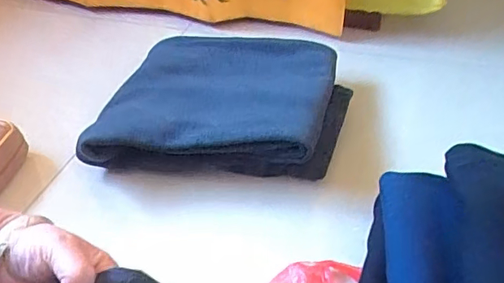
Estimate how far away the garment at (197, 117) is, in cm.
76.5
